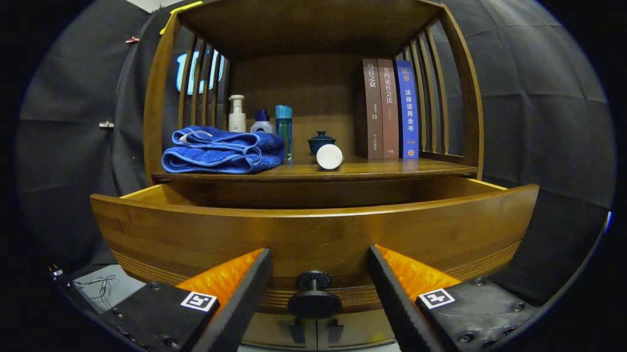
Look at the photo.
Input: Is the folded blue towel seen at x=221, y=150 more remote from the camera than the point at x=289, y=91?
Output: no
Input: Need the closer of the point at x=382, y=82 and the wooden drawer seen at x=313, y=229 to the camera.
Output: The wooden drawer seen at x=313, y=229 is nearer.
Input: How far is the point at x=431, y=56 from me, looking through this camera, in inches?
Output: 12.8 inches or so.
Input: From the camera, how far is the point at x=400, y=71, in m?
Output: It's about 0.395 metres away.
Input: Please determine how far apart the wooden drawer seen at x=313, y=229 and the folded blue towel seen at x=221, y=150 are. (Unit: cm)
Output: I get 20.5 centimetres.
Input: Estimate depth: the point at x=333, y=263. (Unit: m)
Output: Somewhere near 0.156 metres.
